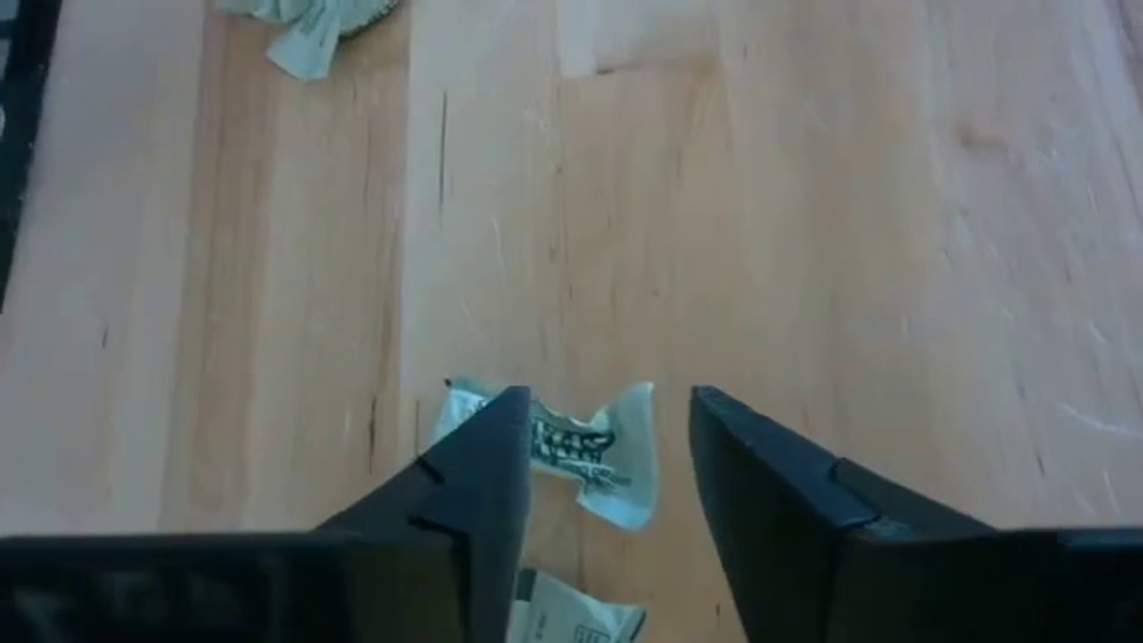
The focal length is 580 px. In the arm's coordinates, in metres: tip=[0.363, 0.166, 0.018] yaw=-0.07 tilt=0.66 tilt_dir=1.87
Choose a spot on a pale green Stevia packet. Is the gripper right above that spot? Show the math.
Pale green Stevia packet: at (597, 452)
Going straight down, the gripper lands at: (645, 425)
Gap right in the image ≈ -0.012 m
Gap up in the image ≈ -0.006 m
Image right, in the arm's axes = (cos(yaw), sin(yaw)) = (cos(-0.07), sin(-0.07)) = (0.998, -0.070)
Image up, in the arm's axes = (-sin(yaw), cos(yaw)) = (0.070, 0.998)
Move = gap right * image right + gap up * image up = -0.012 * (0.998, -0.070) + (-0.006) * (0.070, 0.998) = (-0.012, -0.005) m
New position = tip + move = (0.363, 0.166) + (-0.012, -0.005) = (0.351, 0.161) m
Length of the move = sqrt((-0.012)^2 + (-0.005)^2) = 0.013 m
Lined up (within 0.02 m)? 0.013 < 0.02, so yes
